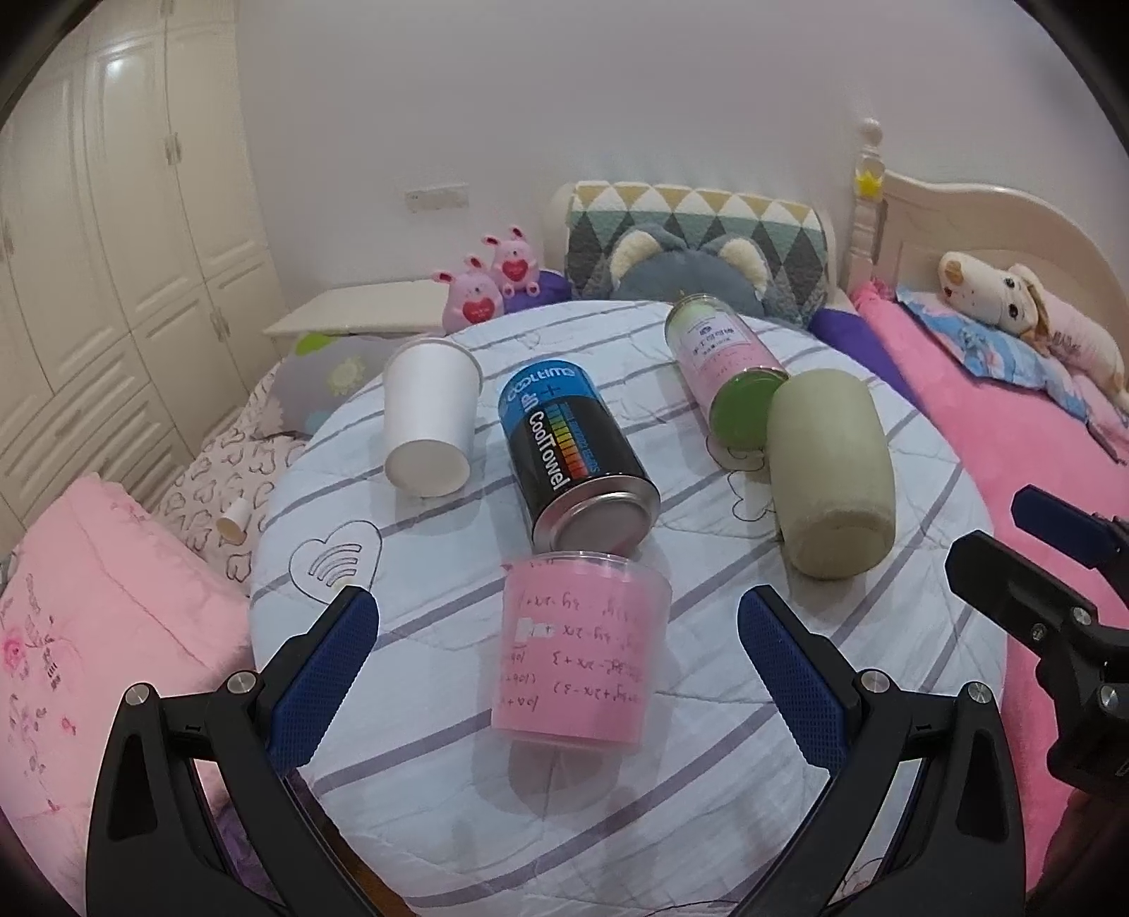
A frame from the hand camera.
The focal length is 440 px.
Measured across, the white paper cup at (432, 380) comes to 5.6 centimeters.
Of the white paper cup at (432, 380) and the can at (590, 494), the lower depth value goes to the can.
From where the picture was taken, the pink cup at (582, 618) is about 13.9 centimeters away.
